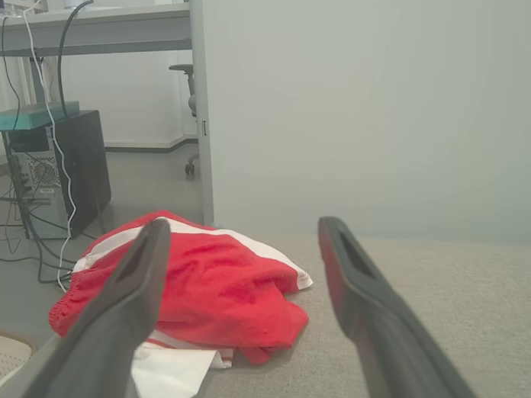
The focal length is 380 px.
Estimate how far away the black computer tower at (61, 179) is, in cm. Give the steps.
Physical size ~ 42.4 cm
Opposite edges: (50, 124), (74, 235)
Size in pixels = sqrt((74 - 50)**2 + (235 - 124)**2) = 114 px
Depth = focal length * physical size / size in pixels = 380 * 42.4 / 114 = 141.3 cm
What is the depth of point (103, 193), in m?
1.79
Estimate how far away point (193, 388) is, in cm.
27.3
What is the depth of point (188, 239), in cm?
35.6
